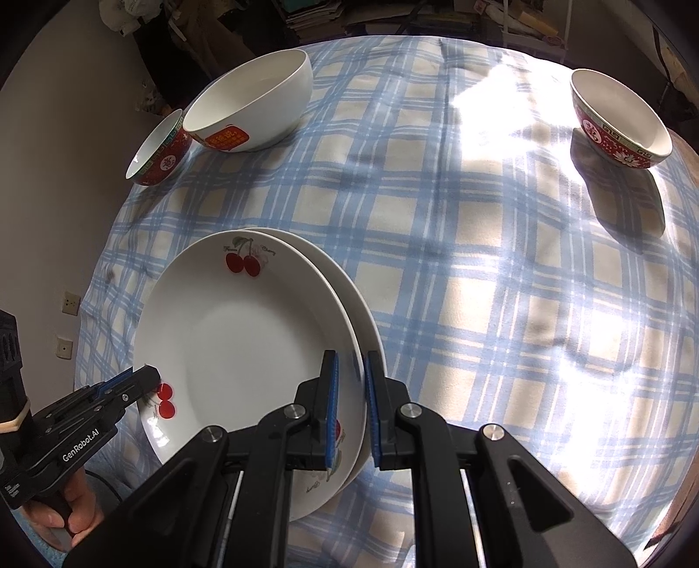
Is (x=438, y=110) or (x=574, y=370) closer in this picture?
(x=574, y=370)

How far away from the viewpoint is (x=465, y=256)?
14.8cm

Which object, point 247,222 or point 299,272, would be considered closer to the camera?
point 299,272

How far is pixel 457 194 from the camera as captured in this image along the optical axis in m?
0.157

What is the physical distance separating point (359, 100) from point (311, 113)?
4.8 centimetres

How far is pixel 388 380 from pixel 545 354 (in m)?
0.104

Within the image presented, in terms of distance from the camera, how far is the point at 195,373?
161 mm

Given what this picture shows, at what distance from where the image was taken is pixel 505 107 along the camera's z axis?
0.164 metres

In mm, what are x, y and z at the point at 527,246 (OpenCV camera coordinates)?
(110, -27, 138)

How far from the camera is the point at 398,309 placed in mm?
156

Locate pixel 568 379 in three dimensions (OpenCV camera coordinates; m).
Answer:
(0.131, 0.053, 0.114)

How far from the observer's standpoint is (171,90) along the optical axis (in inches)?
24.96

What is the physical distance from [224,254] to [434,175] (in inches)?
5.80

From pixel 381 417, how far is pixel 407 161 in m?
0.167

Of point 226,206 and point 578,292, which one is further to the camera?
point 226,206

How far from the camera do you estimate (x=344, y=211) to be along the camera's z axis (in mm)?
179

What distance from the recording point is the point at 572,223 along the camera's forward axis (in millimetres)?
132
